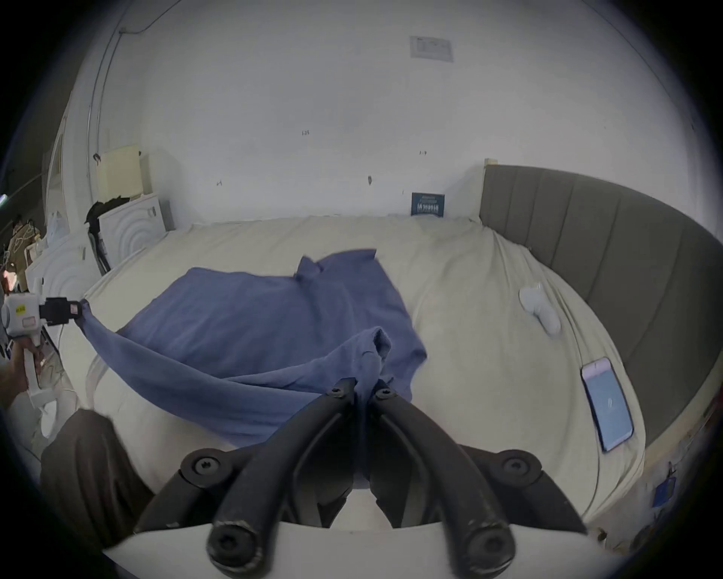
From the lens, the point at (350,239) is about 69 centimetres away.
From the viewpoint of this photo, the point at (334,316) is 35 centimetres away.
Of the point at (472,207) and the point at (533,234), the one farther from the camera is the point at (472,207).
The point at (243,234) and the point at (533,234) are 109 centimetres apart.
